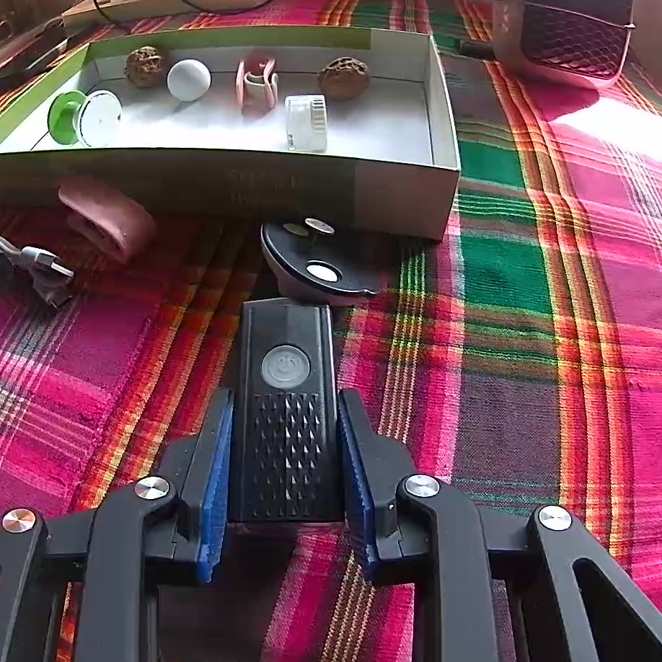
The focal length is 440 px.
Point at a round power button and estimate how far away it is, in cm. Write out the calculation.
Pixel: (285, 368)
Edge pixels: (261, 367), (310, 367)
Apparent span = 310 − 261 = 49 px
Physical span ≈ 1.3 cm
Depth = focal length × physical span / apparent span = 440 × 1.3 / 49 = 11.7 cm
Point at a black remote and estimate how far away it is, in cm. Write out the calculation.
Pixel: (285, 437)
Edge pixels: (235, 411), (334, 411)
Apparent span = 334 − 235 = 99 px
Physical span ≈ 2.5 cm
Depth = focal length × physical span / apparent span = 440 × 2.5 / 99 = 11.1 cm
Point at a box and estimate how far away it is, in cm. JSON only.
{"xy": [385, 173], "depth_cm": 15.0}
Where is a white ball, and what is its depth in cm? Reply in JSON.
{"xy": [189, 78], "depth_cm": 24.1}
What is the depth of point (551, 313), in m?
0.14
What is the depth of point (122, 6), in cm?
41.0
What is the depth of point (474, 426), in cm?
12.2
